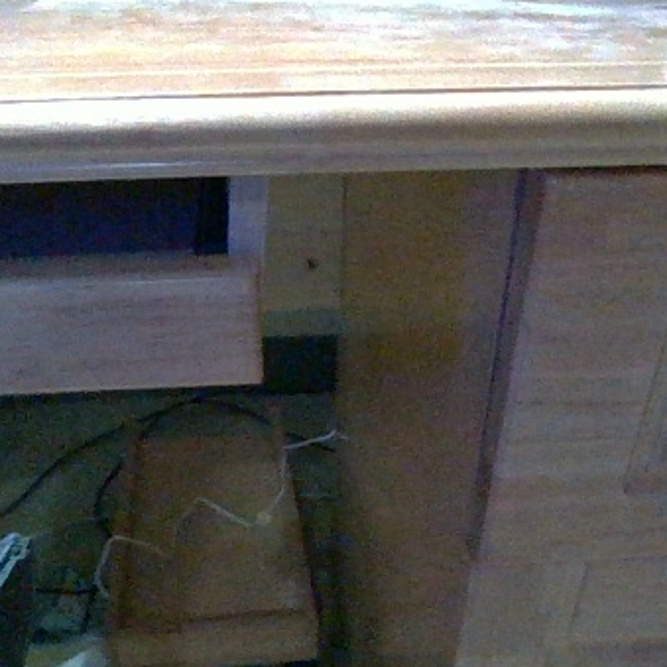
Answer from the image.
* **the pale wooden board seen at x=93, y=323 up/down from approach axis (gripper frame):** 5 centimetres down
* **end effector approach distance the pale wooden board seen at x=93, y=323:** 18 centimetres
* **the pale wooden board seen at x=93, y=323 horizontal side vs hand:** Left
